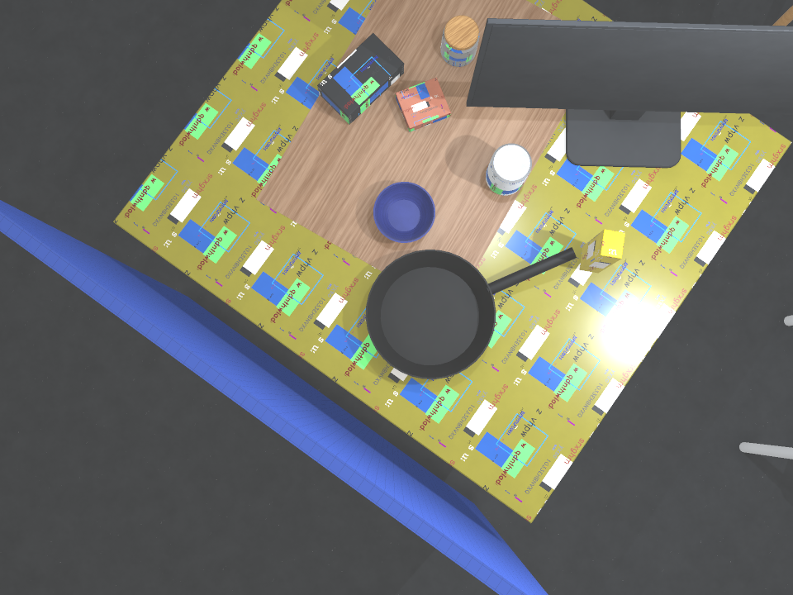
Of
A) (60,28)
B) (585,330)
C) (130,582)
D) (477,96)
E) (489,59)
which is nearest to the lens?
(489,59)

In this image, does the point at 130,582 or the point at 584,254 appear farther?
the point at 130,582

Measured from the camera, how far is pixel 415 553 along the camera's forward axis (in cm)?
260.3

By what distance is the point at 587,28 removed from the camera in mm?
1359

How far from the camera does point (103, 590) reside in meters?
2.588

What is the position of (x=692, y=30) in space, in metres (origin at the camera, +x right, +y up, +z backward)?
(0.424, 0.383, -1.356)

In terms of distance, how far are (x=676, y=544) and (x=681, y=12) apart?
1.525 metres

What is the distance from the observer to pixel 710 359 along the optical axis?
266.6cm

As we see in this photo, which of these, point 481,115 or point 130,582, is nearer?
point 481,115

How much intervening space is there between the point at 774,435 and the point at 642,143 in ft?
4.008

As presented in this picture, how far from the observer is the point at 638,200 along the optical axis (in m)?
1.813

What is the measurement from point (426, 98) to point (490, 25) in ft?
1.488

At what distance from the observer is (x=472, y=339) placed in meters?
1.777

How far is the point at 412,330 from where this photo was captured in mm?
1778

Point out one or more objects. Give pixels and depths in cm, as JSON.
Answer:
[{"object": "can", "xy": [508, 168], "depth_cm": 170.5}, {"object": "pan", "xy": [438, 311], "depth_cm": 178.2}]

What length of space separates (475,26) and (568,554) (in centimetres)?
151.7

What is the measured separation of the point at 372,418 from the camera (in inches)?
104.05

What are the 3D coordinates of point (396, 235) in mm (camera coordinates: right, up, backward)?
(-1, 118, -1788)
